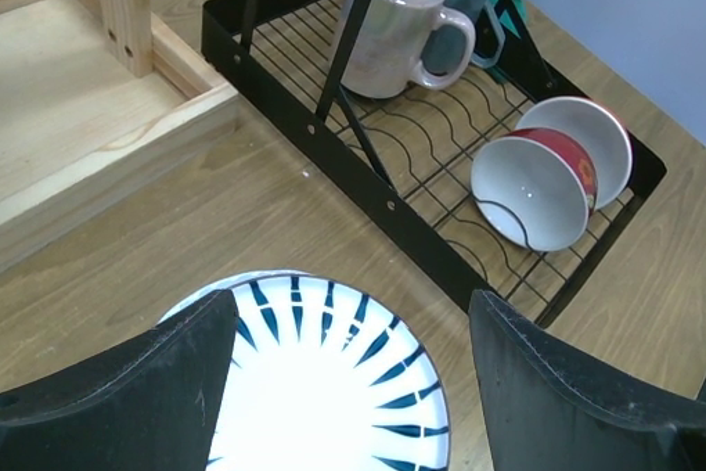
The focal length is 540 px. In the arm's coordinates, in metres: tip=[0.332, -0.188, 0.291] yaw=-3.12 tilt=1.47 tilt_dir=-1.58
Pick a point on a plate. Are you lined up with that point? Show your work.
Plate: pixel (326, 470)
Where the gripper would land if it went straight down: (262, 465)
Gap right in the picture ≈ 0.040 m
Gap up in the picture ≈ -0.001 m
Picture right, in the arm's axes = (cos(yaw), sin(yaw)) = (cos(-3.12), sin(-3.12)) = (-1.000, -0.022)
Picture up, in the arm's axes = (-sin(yaw), cos(yaw)) = (0.022, -1.000)
Move = gap right × picture right + gap up × picture up = 0.040 × (-1.000, -0.022) + (-0.001) × (0.022, -1.000) = (-0.040, 0.000) m
Target = tip + move = (0.332, -0.188) + (-0.040, 0.000) = (0.292, -0.188) m
Distance to move = √((-0.040)² + 0.000²) = 0.040 m
Lined up (within 0.02 m)? 0.040 ≥ 0.02, so no
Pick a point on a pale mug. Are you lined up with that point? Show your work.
Pale mug: pixel (406, 13)
Where the gripper would land if it went straight down: (262, 465)
Gap right in the picture ≈ 0.074 m
Gap up in the picture ≈ 0.348 m
Picture right, in the arm's axes = (cos(yaw), sin(yaw)) = (cos(-3.12), sin(-3.12)) = (-1.000, -0.022)
Picture up, in the arm's axes = (-sin(yaw), cos(yaw)) = (0.022, -1.000)
Move = gap right × picture right + gap up × picture up = 0.074 × (-1.000, -0.022) + 0.348 × (0.022, -1.000) = (-0.066, -0.350) m
Target = tip + move = (0.332, -0.188) + (-0.066, -0.350) = (0.266, -0.538) m
Distance to move = √((-0.066)² + (-0.350)²) = 0.356 m
Lined up (within 0.02 m)? 0.356 ≥ 0.02, so no
